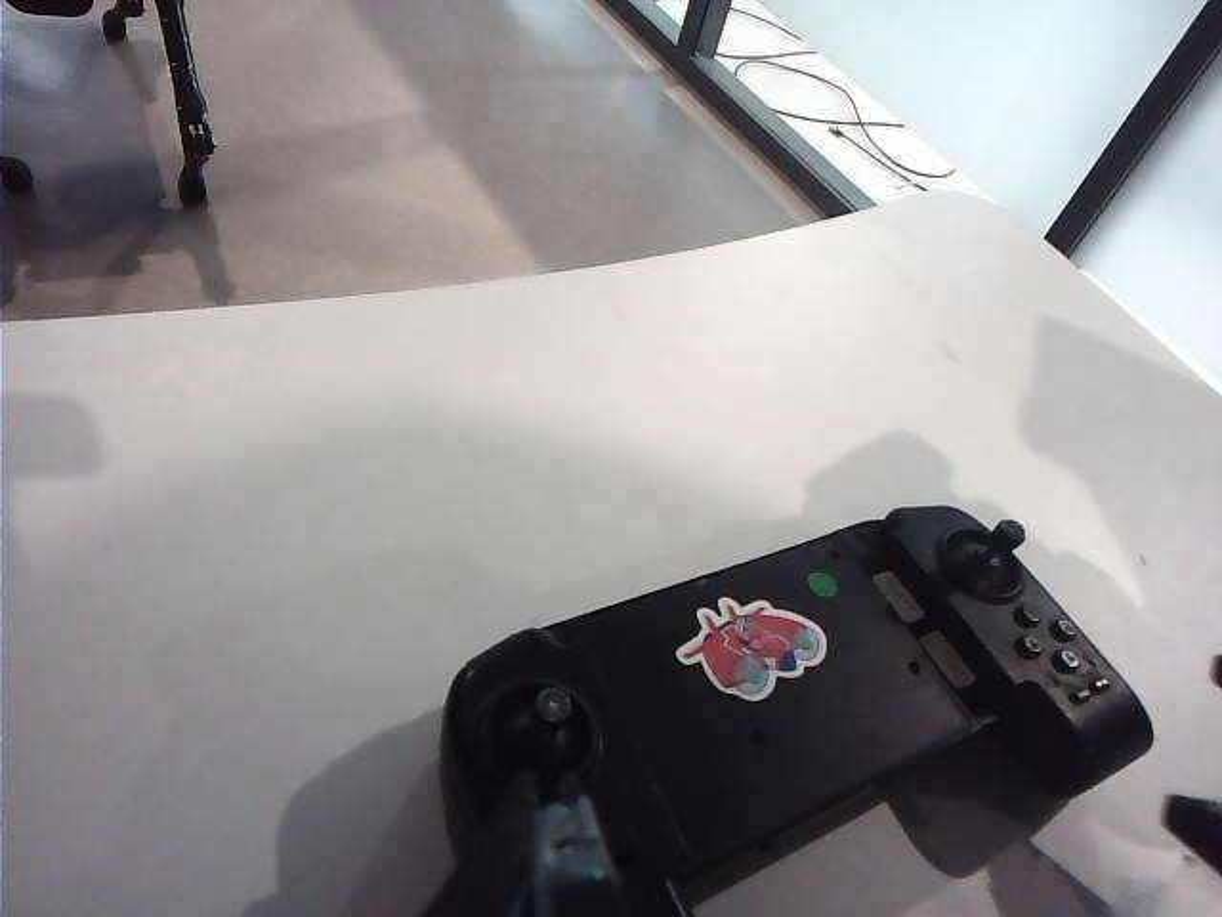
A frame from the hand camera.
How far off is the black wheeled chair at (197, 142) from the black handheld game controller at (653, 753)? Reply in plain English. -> My estimate is 53.1 inches.
